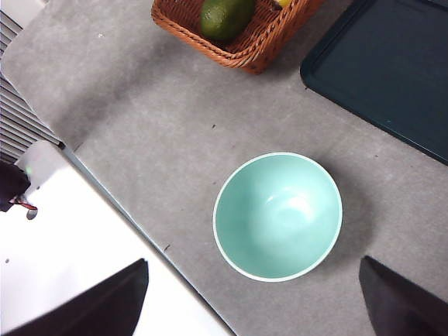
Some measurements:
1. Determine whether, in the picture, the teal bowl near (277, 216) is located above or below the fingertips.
The teal bowl near (277, 216) appears above the fingertips in the picture.
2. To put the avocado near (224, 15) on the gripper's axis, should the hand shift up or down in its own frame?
In the gripper frame, pointing straight at the avocado near (224, 15) requires the gripper to move up.
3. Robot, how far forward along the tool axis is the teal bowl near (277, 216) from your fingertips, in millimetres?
Estimated 223 millimetres.
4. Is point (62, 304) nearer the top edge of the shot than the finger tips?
No.
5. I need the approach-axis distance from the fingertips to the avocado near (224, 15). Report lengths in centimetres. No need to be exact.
It's 36 centimetres.
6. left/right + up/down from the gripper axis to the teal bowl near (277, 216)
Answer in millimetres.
It's 24 millimetres right and 90 millimetres down in the gripper's frame.
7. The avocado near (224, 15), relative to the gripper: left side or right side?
Looks like left.
